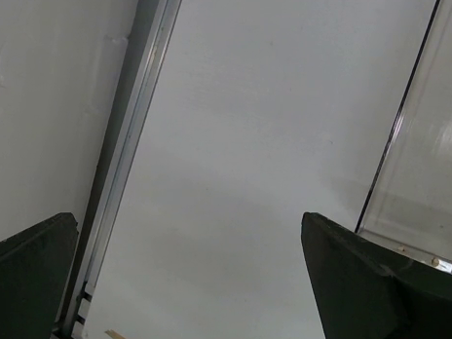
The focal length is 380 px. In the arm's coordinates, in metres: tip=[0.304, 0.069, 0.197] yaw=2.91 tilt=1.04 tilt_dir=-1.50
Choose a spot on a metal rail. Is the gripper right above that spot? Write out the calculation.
Metal rail: pixel (130, 125)
Where the gripper would land: (293, 214)
Error right in the image ~ -0.180 m
Error up in the image ~ 0.097 m
Image right, in the arm's axes = (cos(yaw), sin(yaw)) = (cos(2.91), sin(2.91)) = (-0.973, 0.230)
Image up, in the arm's axes = (-sin(yaw), cos(yaw)) = (-0.230, -0.973)
Move = error right * image right + error up * image up = -0.180 * (-0.973, 0.230) + 0.097 * (-0.230, -0.973) = (0.153, -0.136) m
New position = tip + move = (0.304, 0.069) + (0.153, -0.136) = (0.457, -0.067) m
Length of the move = sqrt(0.153**2 + (-0.136)**2) = 0.205 m
Lined up (within 0.02 m)? 0.205 >= 0.02, so no
